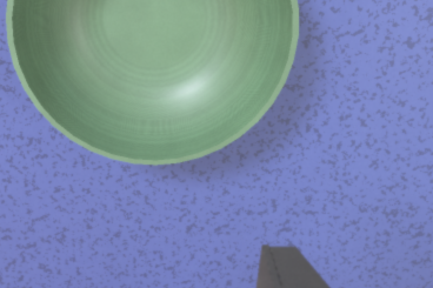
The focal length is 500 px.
Q: how much to move the arm left or right and up or down so it lines up with the bowl @ [152, 19]
Use meters. Return JSON. Count right and down as positive.
A: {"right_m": 0.008, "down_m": -0.016}
Q: How far ahead of the fingertips is the bowl @ [152, 19], measured along the gripper's pointing direction? Use meters. Return JSON.
A: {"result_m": 0.188}
